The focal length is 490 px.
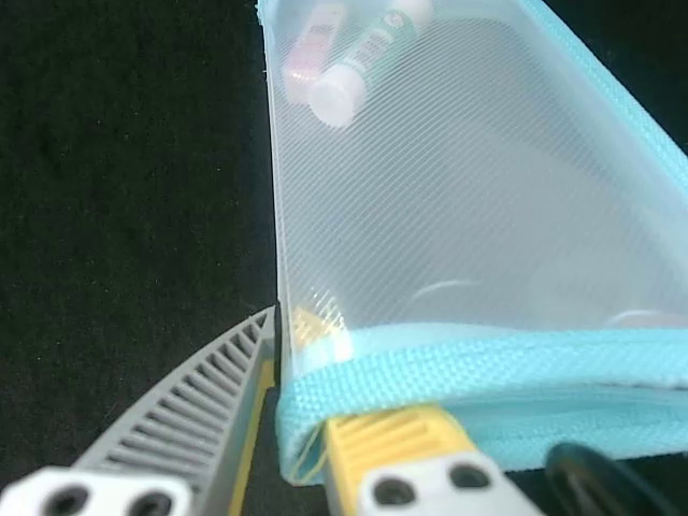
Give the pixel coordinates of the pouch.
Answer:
(452, 183)

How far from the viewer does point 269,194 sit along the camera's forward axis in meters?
0.246

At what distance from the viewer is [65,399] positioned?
0.837 ft

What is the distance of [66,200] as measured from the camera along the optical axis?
0.812 ft

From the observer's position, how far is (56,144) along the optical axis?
245 mm

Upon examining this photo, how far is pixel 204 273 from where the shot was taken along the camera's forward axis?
24.9 cm

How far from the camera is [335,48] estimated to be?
0.755 feet

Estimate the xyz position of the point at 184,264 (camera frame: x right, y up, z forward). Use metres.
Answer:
(-0.075, -0.007, 0.249)

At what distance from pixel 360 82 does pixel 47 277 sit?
0.605 feet

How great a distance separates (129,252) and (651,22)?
28.4 centimetres

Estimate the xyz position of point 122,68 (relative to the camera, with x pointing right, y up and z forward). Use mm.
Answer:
(-104, 90, 242)

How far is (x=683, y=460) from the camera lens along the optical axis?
9.98 inches

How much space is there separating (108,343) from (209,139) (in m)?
0.117

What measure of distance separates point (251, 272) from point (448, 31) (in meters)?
0.153

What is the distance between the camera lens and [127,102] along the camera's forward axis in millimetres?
243

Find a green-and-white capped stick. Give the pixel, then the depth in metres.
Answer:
(360,60), 0.226 metres
